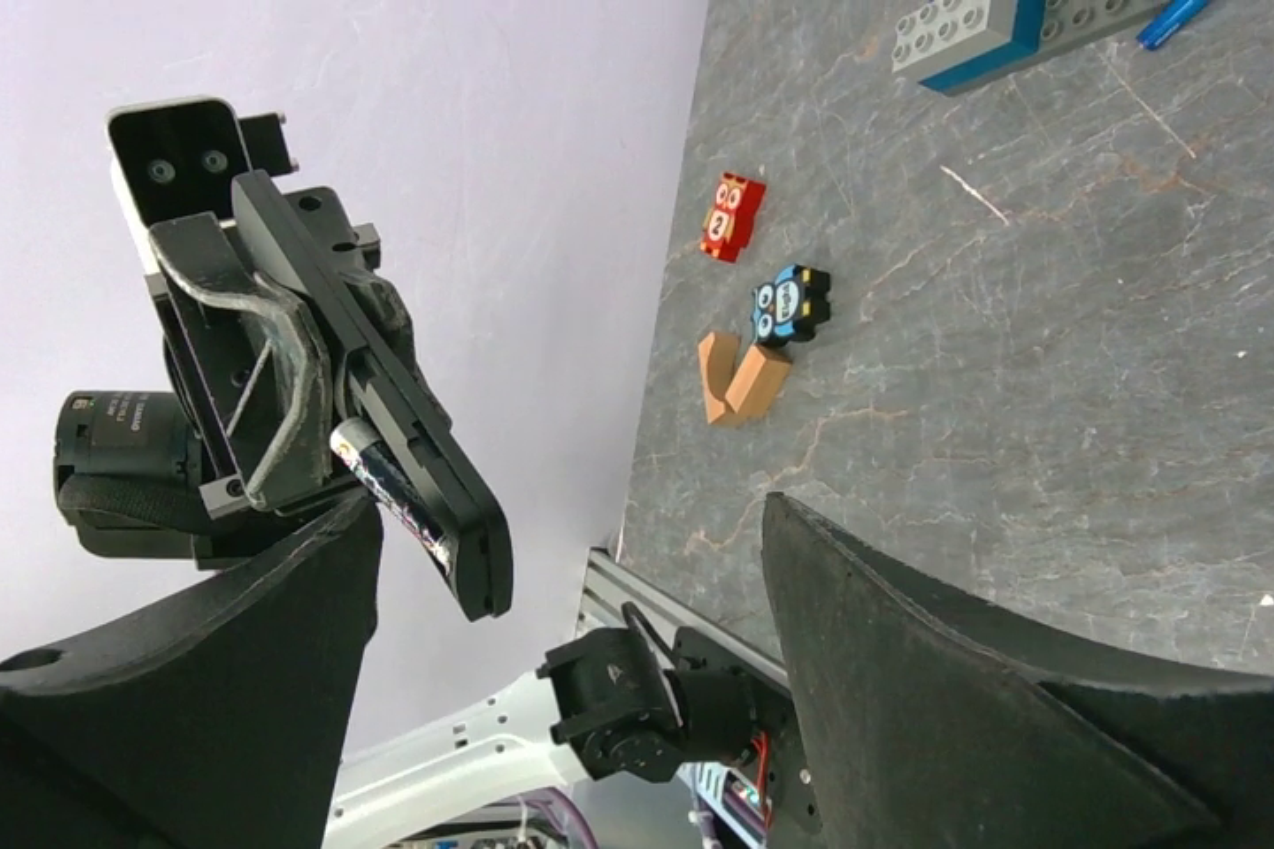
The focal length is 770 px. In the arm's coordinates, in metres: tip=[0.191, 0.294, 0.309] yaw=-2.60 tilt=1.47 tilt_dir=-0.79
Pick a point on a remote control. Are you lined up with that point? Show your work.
Remote control: pixel (469, 540)
Where the gripper would land if lowered straight down: (569, 514)
Error right in the picture ~ -0.001 m
Error up in the picture ~ -0.007 m
Picture right, in the arm's axes = (cos(yaw), sin(yaw)) = (cos(-2.60), sin(-2.60)) = (-0.857, -0.516)
Picture up, in the arm's axes = (-sin(yaw), cos(yaw)) = (0.516, -0.857)
Move = error right * picture right + error up * picture up = -0.001 * (-0.857, -0.516) + (-0.007) * (0.516, -0.857) = (-0.003, 0.007) m
Target = tip + move = (0.191, 0.294) + (-0.003, 0.007) = (0.188, 0.301) m
Distance to move = sqrt((-0.003)**2 + 0.007**2) = 0.008 m
Lined up (within 0.02 m)? 0.008 < 0.02, so yes
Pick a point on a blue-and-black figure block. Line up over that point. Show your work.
Blue-and-black figure block: pixel (788, 301)
Where the gripper would land if lowered straight down: (569, 514)
Error right in the picture ~ -0.232 m, after correcting for the viewing angle (in raw pixels, the point is right of the landing spot)
Error up in the picture ~ 0.263 m
Picture right, in the arm's axes = (cos(yaw), sin(yaw)) = (cos(-2.60), sin(-2.60)) = (-0.857, -0.516)
Picture up, in the arm's axes = (-sin(yaw), cos(yaw)) = (0.516, -0.857)
Move = error right * picture right + error up * picture up = -0.232 * (-0.857, -0.516) + 0.263 * (0.516, -0.857) = (0.335, -0.106) m
Target = tip + move = (0.191, 0.294) + (0.335, -0.106) = (0.526, 0.188) m
Distance to move = sqrt(0.335**2 + (-0.106)**2) = 0.351 m
Already lined up (within 0.02 m)? 0.351 >= 0.02, so no
